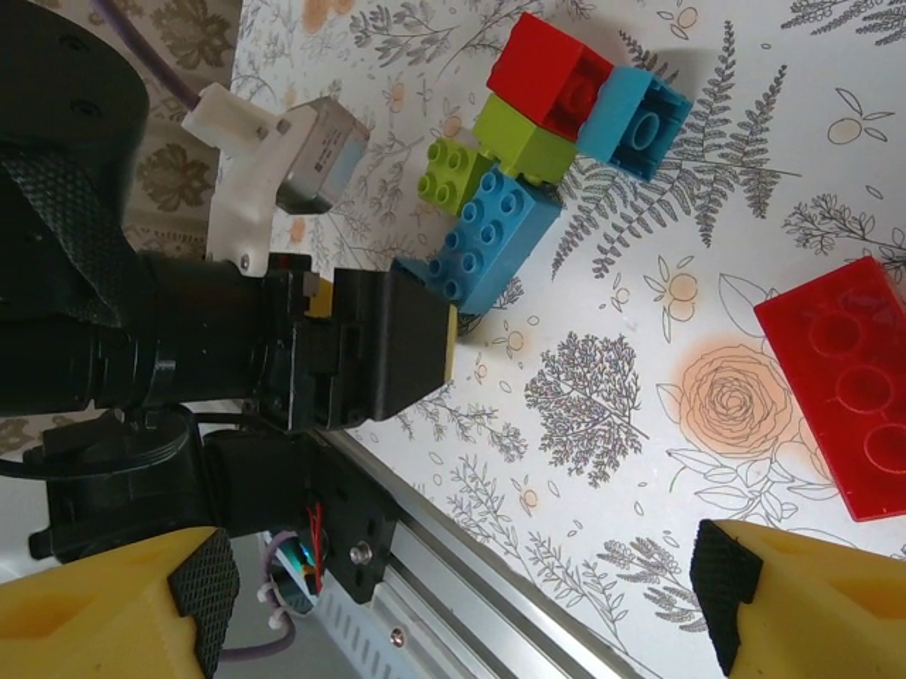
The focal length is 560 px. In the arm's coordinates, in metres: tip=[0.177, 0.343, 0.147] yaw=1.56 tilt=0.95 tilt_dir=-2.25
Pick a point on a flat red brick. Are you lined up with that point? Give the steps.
Flat red brick: pixel (835, 388)
Where the gripper would land, going straight down: (754, 465)
Gap right in the image ≈ 0.030 m
Gap up in the image ≈ 0.025 m
Image right, in the arm's axes = (cos(yaw), sin(yaw)) = (cos(1.56), sin(1.56)) = (0.011, 1.000)
Image up, in the arm's axes = (-sin(yaw), cos(yaw)) = (-1.000, 0.011)
Move = gap right · image right + gap up · image up = 0.030 · (0.011, 1.000) + 0.025 · (-1.000, 0.011) = (-0.025, 0.030) m
Goal = tip + move = (0.177, 0.343) + (-0.025, 0.030) = (0.152, 0.373) m
Length of the move = √((-0.025)² + 0.030²) = 0.039 m
Lined up (within 0.02 m)? 0.039 ≥ 0.02, so no
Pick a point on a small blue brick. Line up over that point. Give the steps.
Small blue brick: pixel (633, 120)
Where the gripper would land, going straight down: (754, 465)
Gap right in the image ≈ -0.022 m
Gap up in the image ≈ 0.120 m
Image right, in the arm's axes = (cos(yaw), sin(yaw)) = (cos(1.56), sin(1.56)) = (0.011, 1.000)
Image up, in the arm's axes = (-sin(yaw), cos(yaw)) = (-1.000, 0.011)
Move = gap right · image right + gap up · image up = -0.022 · (0.011, 1.000) + 0.120 · (-1.000, 0.011) = (-0.120, -0.021) m
Goal = tip + move = (0.177, 0.343) + (-0.120, -0.021) = (0.057, 0.322) m
Length of the move = √((-0.120)² + (-0.021)²) = 0.122 m
Already lined up (within 0.02 m)? 0.122 ≥ 0.02, so no
